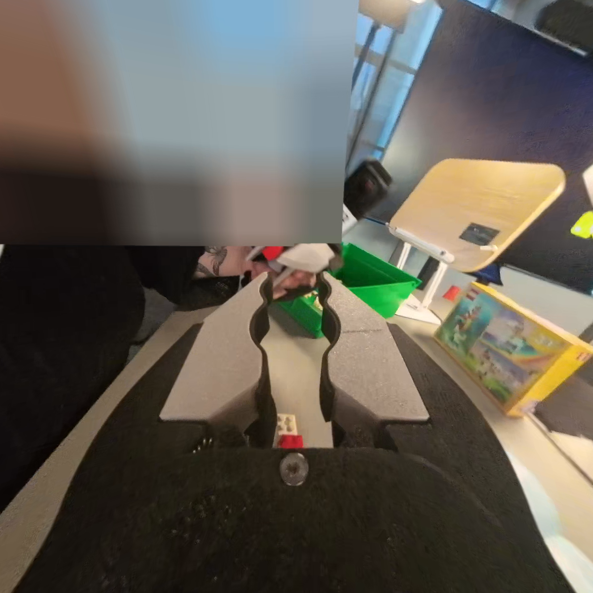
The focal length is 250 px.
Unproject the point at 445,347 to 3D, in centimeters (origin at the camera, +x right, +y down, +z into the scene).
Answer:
(30.8, 10.6, 51.2)

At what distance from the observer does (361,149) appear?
2.688 m

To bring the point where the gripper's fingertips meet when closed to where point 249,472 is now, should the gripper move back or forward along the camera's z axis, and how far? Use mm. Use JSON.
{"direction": "back", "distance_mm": 104}

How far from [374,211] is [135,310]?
1.489 metres

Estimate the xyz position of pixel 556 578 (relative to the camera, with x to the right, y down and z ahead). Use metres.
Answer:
(0.042, 0.046, 0.040)

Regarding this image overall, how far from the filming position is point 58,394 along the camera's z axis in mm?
190

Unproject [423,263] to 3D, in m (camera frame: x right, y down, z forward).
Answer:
(1.451, -0.380, 2.847)

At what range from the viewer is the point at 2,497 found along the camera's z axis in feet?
0.512

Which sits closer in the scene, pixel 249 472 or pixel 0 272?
pixel 249 472

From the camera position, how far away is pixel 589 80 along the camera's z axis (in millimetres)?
1195

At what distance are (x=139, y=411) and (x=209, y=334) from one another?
0.102 ft

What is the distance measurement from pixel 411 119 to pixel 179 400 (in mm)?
1682

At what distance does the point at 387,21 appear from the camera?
2.360 ft

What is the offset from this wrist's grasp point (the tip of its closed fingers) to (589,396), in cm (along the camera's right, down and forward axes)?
(51.7, 19.0, 28.6)

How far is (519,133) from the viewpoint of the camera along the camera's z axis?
1307 millimetres

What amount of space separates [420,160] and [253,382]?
5.504 feet

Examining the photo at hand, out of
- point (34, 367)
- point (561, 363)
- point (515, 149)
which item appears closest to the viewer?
point (34, 367)

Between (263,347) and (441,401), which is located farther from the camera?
(263,347)

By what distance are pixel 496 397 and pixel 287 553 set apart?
0.506 metres

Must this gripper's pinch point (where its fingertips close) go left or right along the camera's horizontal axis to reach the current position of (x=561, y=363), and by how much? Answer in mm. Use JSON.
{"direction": "right", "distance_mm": 370}

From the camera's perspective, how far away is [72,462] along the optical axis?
177 mm

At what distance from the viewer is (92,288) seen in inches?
8.00

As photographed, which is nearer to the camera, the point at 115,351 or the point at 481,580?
the point at 481,580

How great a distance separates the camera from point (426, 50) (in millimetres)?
1177

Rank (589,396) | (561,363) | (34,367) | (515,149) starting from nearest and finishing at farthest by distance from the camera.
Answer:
(34,367) → (561,363) → (589,396) → (515,149)

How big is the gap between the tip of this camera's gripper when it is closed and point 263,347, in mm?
219

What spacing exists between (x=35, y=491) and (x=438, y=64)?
5.996 feet
